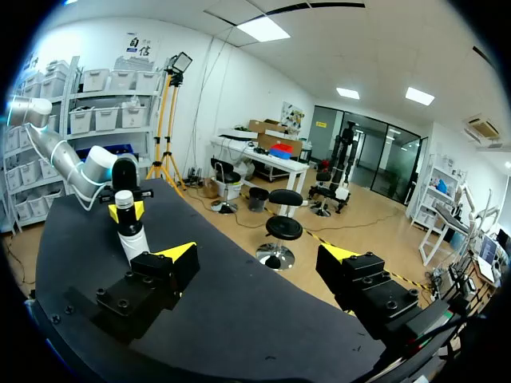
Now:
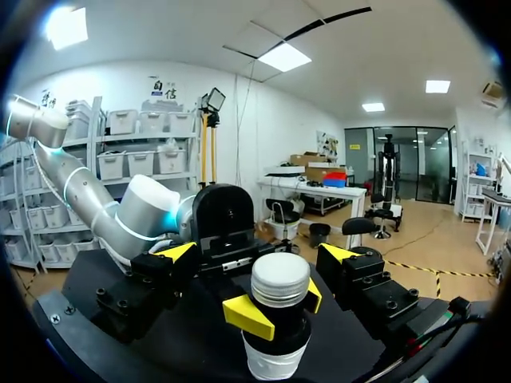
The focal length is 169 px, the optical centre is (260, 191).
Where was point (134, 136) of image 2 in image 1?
[103, 92]
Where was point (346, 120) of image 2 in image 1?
[318, 98]
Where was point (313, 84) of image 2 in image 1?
[289, 58]
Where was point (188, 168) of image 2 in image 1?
[148, 123]
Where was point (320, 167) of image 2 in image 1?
[276, 137]
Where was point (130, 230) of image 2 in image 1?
[88, 179]
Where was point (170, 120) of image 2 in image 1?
[137, 79]
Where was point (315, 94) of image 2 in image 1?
[290, 67]
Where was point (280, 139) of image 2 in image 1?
[243, 103]
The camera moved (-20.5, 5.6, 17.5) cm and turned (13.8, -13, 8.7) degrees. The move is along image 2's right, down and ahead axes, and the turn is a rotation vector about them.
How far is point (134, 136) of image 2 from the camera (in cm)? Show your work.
In image 1: (103, 92)
Lens distortion: too large to triangulate
Estimated depth ≈ 121.1 cm
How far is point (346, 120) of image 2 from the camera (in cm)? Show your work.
In image 1: (318, 98)
Lens distortion: too large to triangulate
Estimated depth ≈ 462.1 cm
